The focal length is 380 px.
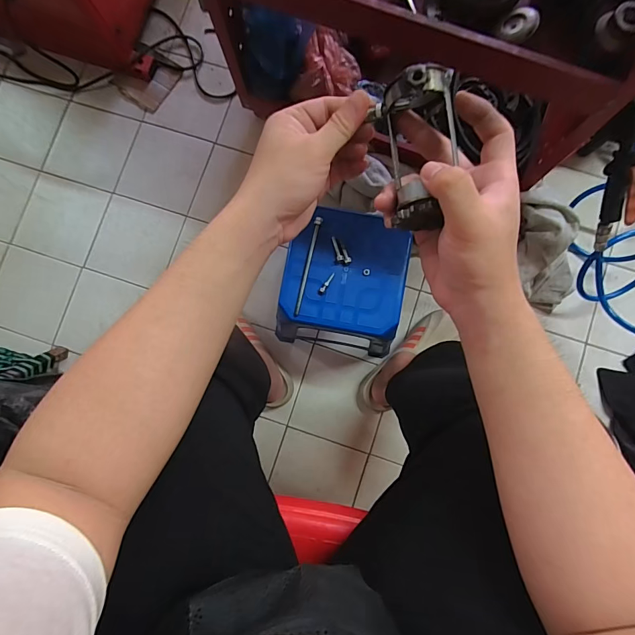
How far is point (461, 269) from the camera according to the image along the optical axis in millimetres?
271

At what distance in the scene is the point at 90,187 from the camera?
98.9 cm

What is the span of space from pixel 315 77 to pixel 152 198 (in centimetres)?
50.7

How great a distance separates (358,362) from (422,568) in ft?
1.89

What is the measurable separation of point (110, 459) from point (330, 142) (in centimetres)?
28.5

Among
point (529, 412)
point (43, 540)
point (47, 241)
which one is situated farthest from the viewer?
point (47, 241)

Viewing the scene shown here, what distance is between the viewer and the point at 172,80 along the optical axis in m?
1.02

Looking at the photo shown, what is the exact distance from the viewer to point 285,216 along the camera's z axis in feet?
1.02

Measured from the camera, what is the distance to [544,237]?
0.81m

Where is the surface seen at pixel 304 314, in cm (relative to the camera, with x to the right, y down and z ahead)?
(-2.3, -0.5, 66.2)

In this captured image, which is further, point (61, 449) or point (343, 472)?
point (343, 472)

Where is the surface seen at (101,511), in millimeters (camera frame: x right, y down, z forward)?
(-147, 132, 258)

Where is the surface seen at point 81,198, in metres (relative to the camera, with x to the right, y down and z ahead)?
(-0.605, -0.306, 0.974)

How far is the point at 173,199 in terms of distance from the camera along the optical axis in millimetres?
1006

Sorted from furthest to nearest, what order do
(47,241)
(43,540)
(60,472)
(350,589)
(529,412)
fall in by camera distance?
(47,241)
(350,589)
(529,412)
(60,472)
(43,540)

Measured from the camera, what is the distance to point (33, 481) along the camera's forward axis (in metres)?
0.24

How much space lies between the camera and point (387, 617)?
12.25 inches

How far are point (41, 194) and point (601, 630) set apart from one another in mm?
1294

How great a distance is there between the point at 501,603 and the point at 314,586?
0.15m

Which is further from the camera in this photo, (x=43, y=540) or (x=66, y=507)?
(x=66, y=507)

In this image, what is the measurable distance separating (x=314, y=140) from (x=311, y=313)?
1.279ft

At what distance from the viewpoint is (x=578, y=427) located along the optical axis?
0.859 ft

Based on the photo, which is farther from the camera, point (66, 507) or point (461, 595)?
point (461, 595)
